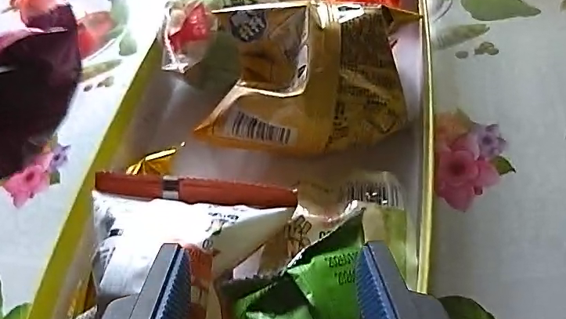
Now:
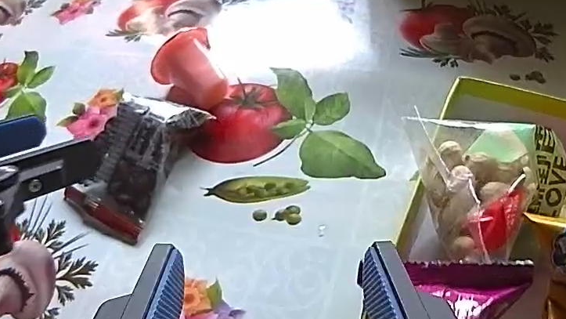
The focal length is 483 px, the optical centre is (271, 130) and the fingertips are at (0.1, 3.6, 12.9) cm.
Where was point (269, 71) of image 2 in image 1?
[106, 1]
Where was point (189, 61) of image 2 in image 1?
[42, 3]
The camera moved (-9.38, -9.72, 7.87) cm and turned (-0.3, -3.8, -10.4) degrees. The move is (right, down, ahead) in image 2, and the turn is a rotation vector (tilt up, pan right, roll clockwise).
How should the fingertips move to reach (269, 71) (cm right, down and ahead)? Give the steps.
Same point in image 1: (106, 1)
Lens distortion: too large to triangulate
Depth by eye ≈ 32.7 cm
Right of the camera = (x − centre x) × depth / focal length = (269 − 271) × 32.7 / 483 = -0.1 cm
Down from the camera = (y − centre y) × depth / focal length = (71 − 130) × 32.7 / 483 = -4.0 cm
From the fingertips = (right, down, depth) − fingertips = (-0.1, -4.0, 32.7) − (0.1, 3.6, 12.9) = (-0.2, -7.6, 19.8) cm
Between the fingers? no
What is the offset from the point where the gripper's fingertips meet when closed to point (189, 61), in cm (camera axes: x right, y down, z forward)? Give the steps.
Same point in image 1: (42, 3)
Lens distortion: too large to triangulate
Depth by eye ≈ 29.8 cm
Right of the camera = (x − centre x) × depth / focal length = (189 − 271) × 29.8 / 483 = -5.1 cm
Down from the camera = (y − centre y) × depth / focal length = (61 − 130) × 29.8 / 483 = -4.3 cm
From the fingertips = (right, down, depth) − fingertips = (-5.1, -4.3, 29.8) − (0.1, 3.6, 12.9) = (-5.2, -7.9, 16.9) cm
Between the fingers? no
